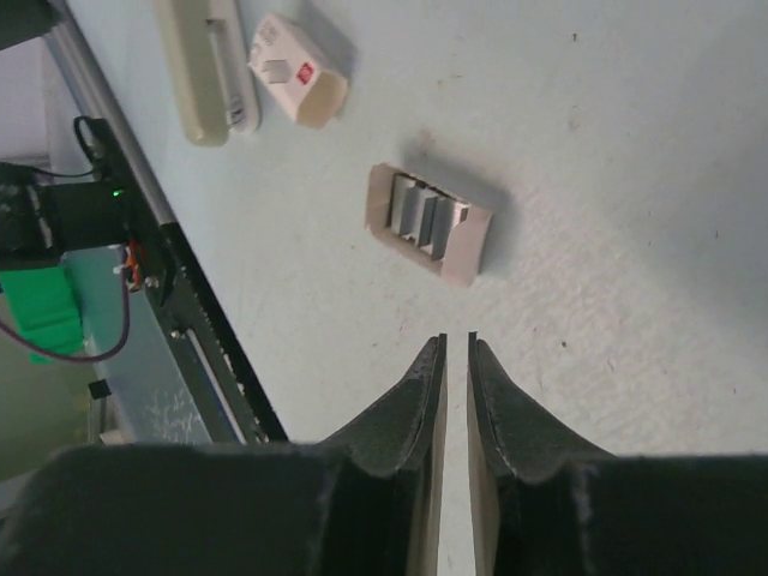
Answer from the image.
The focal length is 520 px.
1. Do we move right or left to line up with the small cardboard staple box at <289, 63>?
left
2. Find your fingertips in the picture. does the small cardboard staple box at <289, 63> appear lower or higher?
higher
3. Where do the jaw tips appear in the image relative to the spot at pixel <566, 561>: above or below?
above
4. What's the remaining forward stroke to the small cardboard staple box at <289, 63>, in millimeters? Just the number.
151
